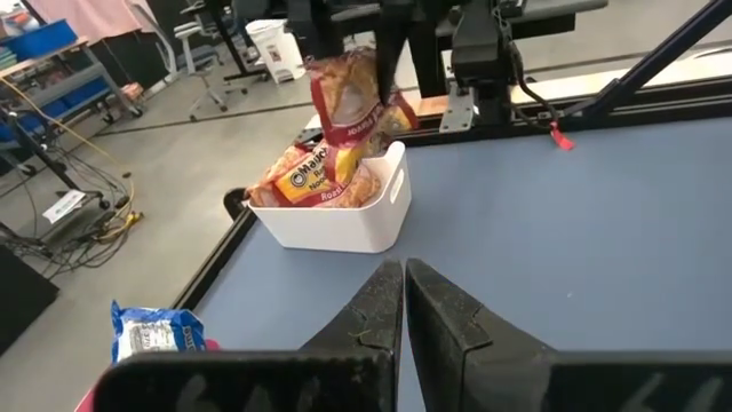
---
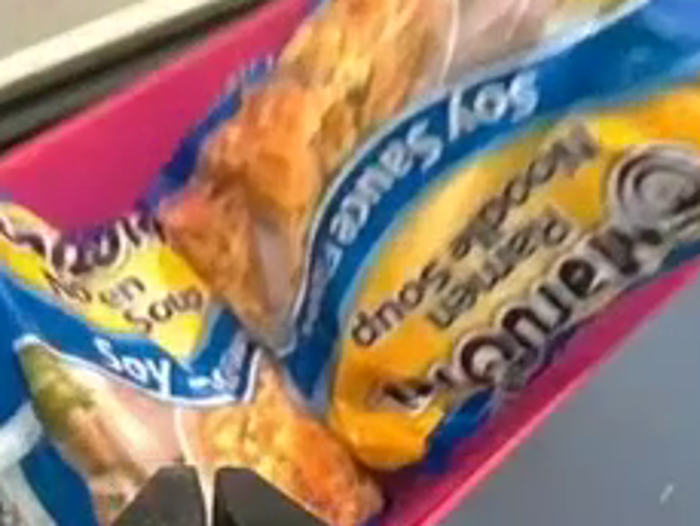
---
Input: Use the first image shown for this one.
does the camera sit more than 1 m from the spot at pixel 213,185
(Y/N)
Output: Y.
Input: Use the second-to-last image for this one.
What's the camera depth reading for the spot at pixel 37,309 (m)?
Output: Measured from the camera, the spot at pixel 37,309 is 2.0 m away.
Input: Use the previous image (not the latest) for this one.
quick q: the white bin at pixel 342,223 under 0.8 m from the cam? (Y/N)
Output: Y.
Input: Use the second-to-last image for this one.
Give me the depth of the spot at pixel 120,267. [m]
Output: The depth of the spot at pixel 120,267 is 2.2 m.
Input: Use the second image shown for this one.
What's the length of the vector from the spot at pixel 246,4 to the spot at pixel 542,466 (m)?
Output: Measured in 3D, the distance from the spot at pixel 246,4 to the spot at pixel 542,466 is 0.2 m.
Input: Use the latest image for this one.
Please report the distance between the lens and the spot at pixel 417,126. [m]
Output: The camera sees the spot at pixel 417,126 at a depth of 0.2 m.
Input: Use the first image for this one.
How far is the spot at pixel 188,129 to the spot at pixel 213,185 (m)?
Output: The spot at pixel 188,129 and the spot at pixel 213,185 are 1.5 m apart.
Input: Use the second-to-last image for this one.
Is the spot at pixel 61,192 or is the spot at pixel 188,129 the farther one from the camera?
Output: Given the spot at pixel 61,192 and the spot at pixel 188,129, the farther one from the lens is the spot at pixel 188,129.
